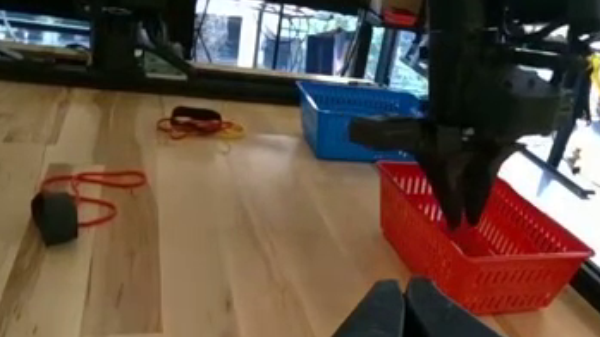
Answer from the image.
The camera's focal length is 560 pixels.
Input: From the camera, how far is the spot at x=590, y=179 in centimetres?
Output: Close to 320.2 cm.
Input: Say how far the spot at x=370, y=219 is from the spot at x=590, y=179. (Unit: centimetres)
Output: The distance is about 319.3 cm.
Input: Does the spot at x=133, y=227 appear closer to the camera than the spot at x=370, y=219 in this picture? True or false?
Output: true
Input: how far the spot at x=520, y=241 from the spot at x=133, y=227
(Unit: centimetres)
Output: Estimated: 30.1 cm.
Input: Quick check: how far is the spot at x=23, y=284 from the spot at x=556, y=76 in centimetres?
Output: Approximately 37.6 cm.
